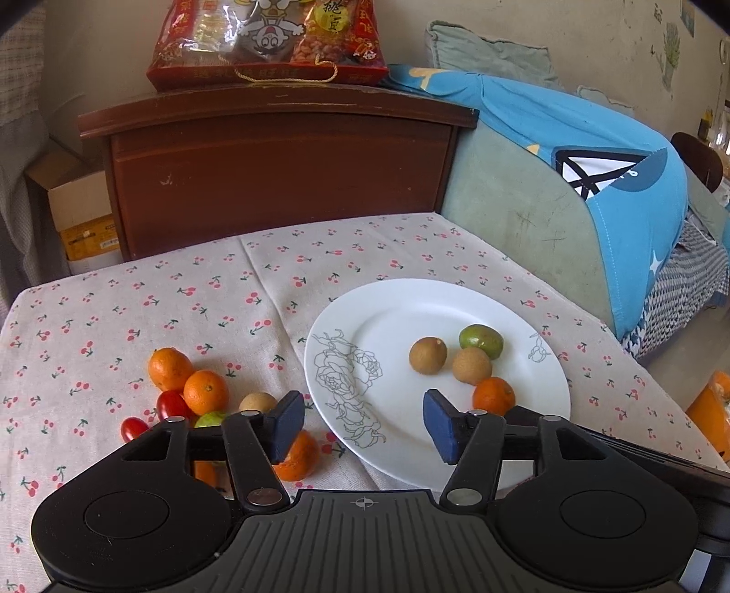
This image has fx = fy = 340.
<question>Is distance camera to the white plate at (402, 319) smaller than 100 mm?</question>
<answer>No.</answer>
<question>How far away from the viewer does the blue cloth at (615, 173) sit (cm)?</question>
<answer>~25.0 cm.</answer>
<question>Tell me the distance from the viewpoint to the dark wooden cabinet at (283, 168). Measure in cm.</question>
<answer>~35.8 cm.</answer>
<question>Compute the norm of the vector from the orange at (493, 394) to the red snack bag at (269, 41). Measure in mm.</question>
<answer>~557 mm.</answer>
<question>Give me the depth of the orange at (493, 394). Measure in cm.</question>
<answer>~20.4 cm.</answer>
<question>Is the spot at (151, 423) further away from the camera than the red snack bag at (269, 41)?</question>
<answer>No.</answer>
